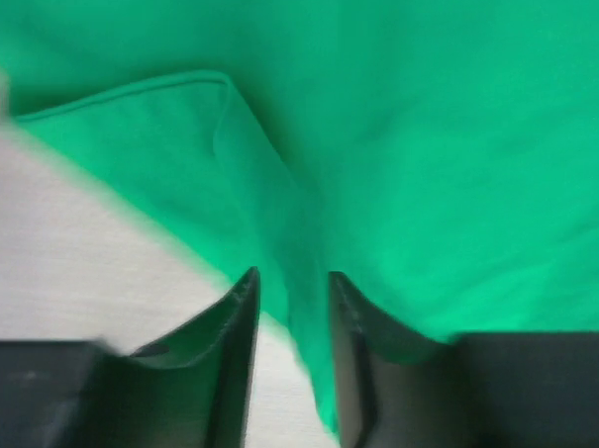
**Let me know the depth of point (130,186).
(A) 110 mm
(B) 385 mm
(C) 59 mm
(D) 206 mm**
(D) 206 mm

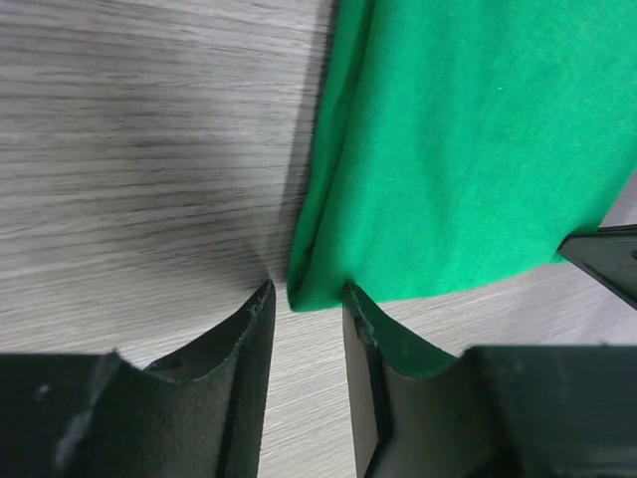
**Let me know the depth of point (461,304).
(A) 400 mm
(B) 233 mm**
(B) 233 mm

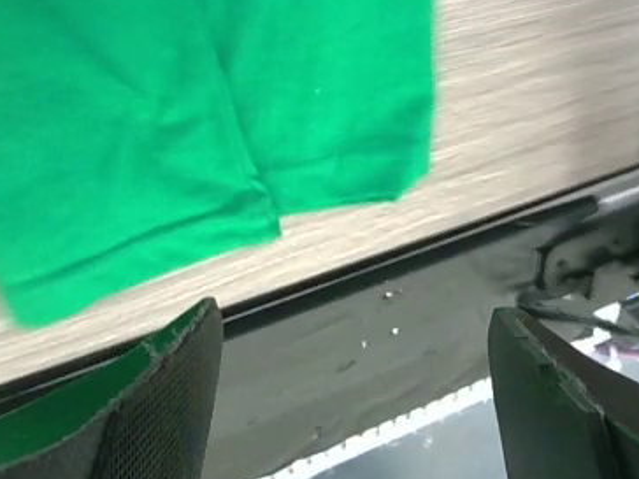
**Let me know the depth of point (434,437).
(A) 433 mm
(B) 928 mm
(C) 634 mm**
(A) 433 mm

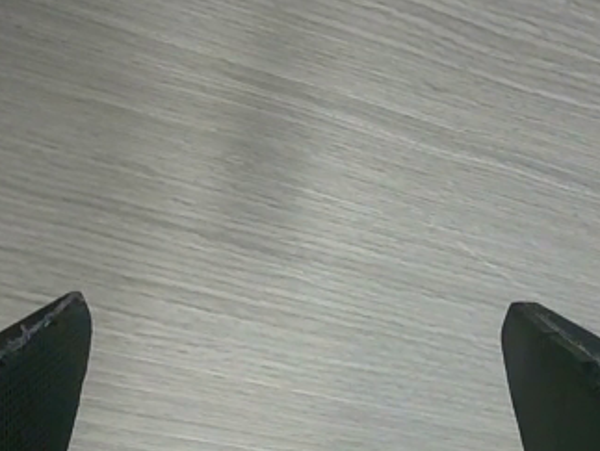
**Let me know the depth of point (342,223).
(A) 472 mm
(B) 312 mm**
(B) 312 mm

